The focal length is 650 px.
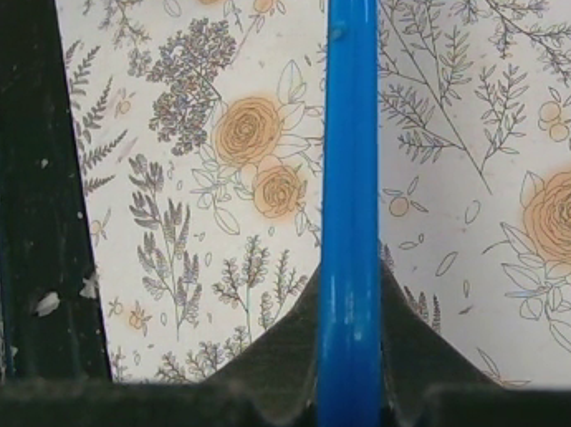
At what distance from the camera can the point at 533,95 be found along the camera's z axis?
27.1cm

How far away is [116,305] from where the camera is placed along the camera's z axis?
13.80 inches

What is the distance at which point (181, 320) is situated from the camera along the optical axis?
0.327 metres

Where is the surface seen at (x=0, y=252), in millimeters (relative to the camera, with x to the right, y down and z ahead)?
(-167, 23, 406)

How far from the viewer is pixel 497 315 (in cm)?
25.3

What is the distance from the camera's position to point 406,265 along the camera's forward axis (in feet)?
0.911

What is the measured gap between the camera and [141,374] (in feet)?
1.077

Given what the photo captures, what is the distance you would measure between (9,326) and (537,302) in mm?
288

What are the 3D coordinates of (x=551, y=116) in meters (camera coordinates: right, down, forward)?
(0.113, -0.041, 0.264)

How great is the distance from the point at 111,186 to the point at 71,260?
46mm

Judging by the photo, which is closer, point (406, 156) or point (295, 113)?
point (406, 156)

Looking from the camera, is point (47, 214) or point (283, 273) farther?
point (47, 214)

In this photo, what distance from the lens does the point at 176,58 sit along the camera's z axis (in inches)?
15.09

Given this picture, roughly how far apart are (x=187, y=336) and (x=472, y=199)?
15.1 centimetres

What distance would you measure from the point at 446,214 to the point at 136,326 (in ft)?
0.547

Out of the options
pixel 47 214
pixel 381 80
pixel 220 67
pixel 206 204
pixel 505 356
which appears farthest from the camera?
pixel 47 214

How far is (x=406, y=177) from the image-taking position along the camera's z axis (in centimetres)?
28.9

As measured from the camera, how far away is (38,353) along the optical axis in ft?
1.207

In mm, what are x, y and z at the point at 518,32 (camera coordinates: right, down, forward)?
(106, -82, 283)

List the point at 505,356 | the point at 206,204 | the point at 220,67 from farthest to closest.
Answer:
the point at 220,67 → the point at 206,204 → the point at 505,356

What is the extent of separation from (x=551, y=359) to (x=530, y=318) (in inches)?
0.69

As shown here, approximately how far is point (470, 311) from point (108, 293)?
193mm

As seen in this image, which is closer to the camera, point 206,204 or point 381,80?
point 381,80
